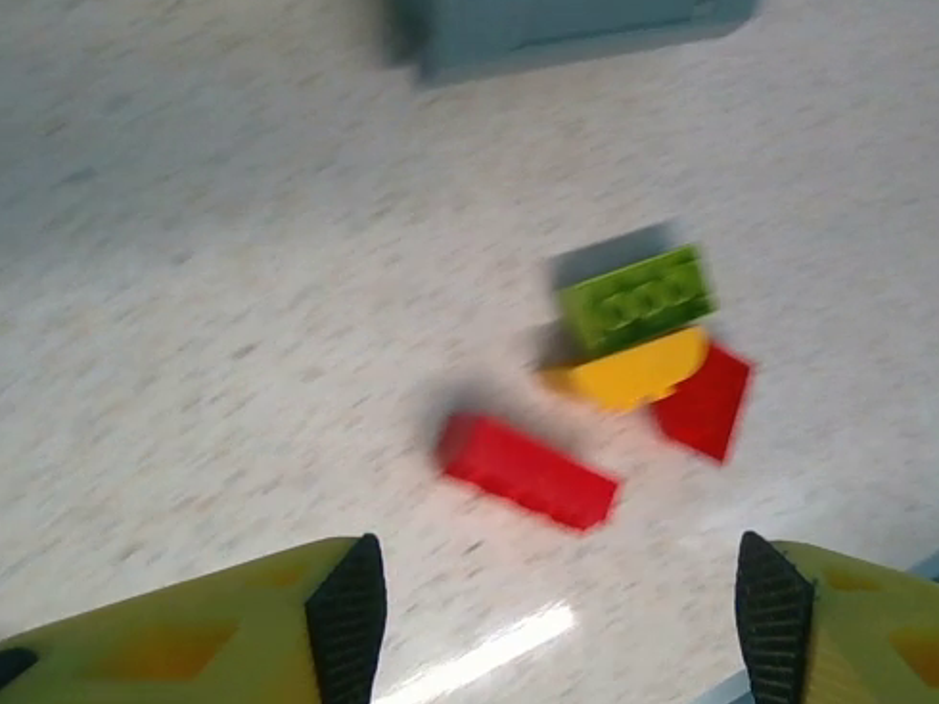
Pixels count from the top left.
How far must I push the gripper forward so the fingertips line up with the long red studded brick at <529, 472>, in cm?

13.9 cm.

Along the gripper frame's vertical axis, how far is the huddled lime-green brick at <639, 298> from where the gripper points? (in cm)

Down 6.5 cm.

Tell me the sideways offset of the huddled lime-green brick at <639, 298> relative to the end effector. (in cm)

Right 3.1 cm.

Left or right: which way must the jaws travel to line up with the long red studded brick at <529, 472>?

Left.

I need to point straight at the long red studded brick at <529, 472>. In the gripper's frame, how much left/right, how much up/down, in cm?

Left 1.2 cm and down 9.9 cm.

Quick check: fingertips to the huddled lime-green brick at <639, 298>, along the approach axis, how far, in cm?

20.8 cm.

